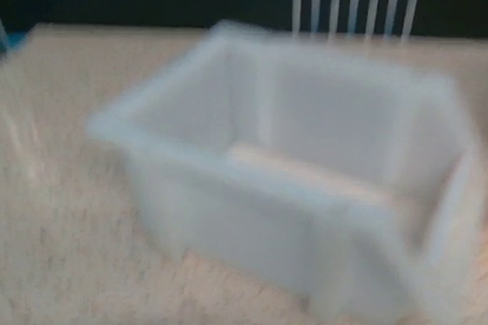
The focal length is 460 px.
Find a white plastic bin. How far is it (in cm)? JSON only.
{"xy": [297, 191], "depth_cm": 17.8}
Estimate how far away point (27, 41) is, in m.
0.441
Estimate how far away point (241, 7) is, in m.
0.448
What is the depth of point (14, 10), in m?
0.457
